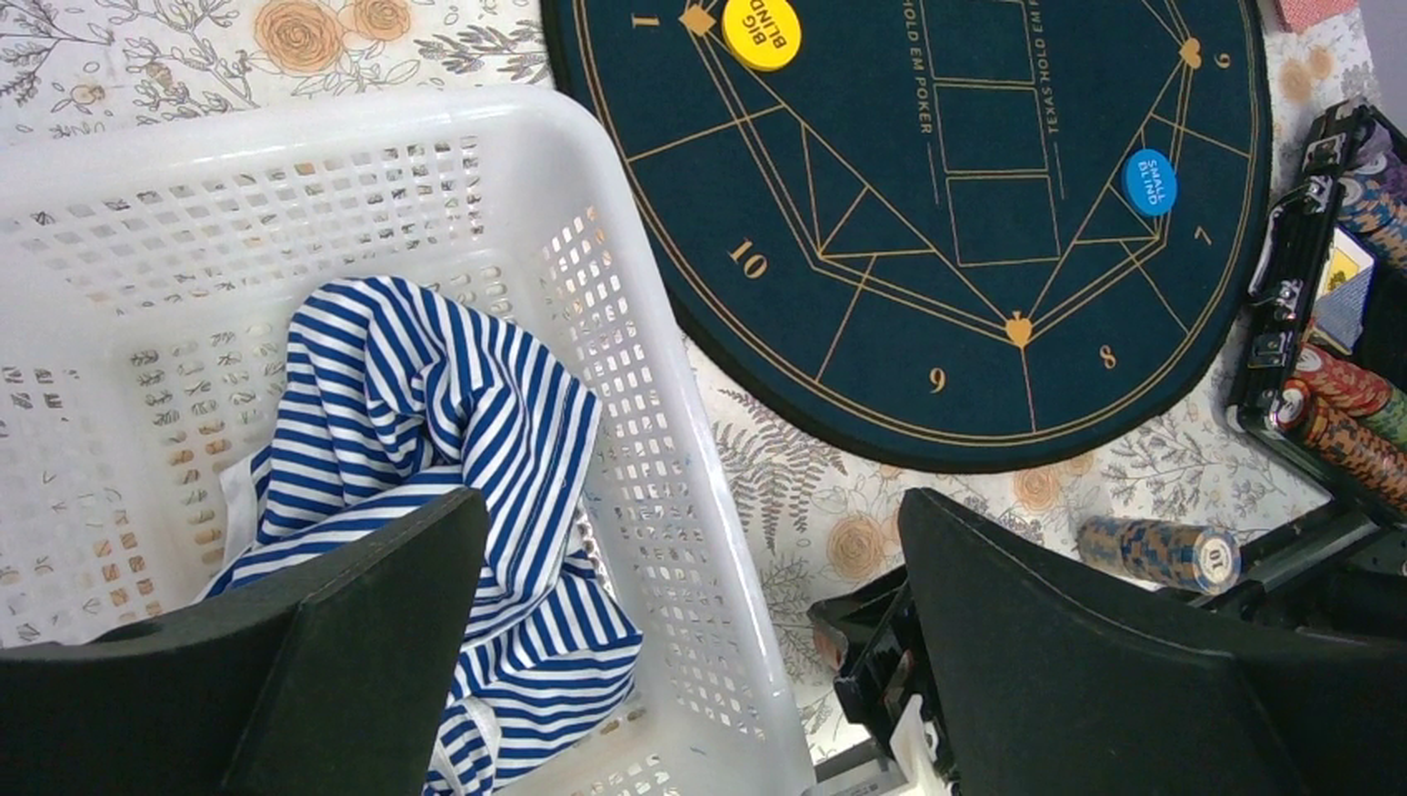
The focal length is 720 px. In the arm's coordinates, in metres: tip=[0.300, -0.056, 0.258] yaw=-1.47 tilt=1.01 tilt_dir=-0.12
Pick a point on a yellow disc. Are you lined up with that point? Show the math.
Yellow disc: at (778, 37)
Spot straight below the gripper: (564, 484)
Offset right in the image: about 0.129 m
Offset up in the image: about 0.271 m
Image right, in the arm's axes = (cos(yaw), sin(yaw)) = (cos(-1.47), sin(-1.47)) = (0.101, -0.995)
Image up, in the arm's axes = (-sin(yaw), cos(yaw)) = (0.995, 0.101)
Move = offset right * image right + offset up * image up = 0.129 * (0.101, -0.995) + 0.271 * (0.995, 0.101) = (0.283, -0.101) m
Target = tip + move = (0.300, -0.056) + (0.283, -0.101) = (0.583, -0.157) m
Length of the move = sqrt(0.283^2 + (-0.101)^2) = 0.300 m
Lined up (within 0.02 m)? 0.300 >= 0.02, so no
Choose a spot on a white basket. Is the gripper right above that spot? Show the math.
White basket: at (183, 224)
Spot straight below the gripper: (564, 484)
Offset right in the image: about -0.151 m
Offset up in the image: about 0.100 m
Image right, in the arm's axes = (cos(yaw), sin(yaw)) = (cos(-1.47), sin(-1.47)) = (0.101, -0.995)
Image up, in the arm's axes = (-sin(yaw), cos(yaw)) = (0.995, 0.101)
Move = offset right * image right + offset up * image up = -0.151 * (0.101, -0.995) + 0.100 * (0.995, 0.101) = (0.084, 0.160) m
Target = tip + move = (0.300, -0.056) + (0.084, 0.160) = (0.384, 0.104) m
Length of the move = sqrt(0.084^2 + 0.160^2) = 0.181 m
Lined up (within 0.02 m)? 0.181 >= 0.02, so no
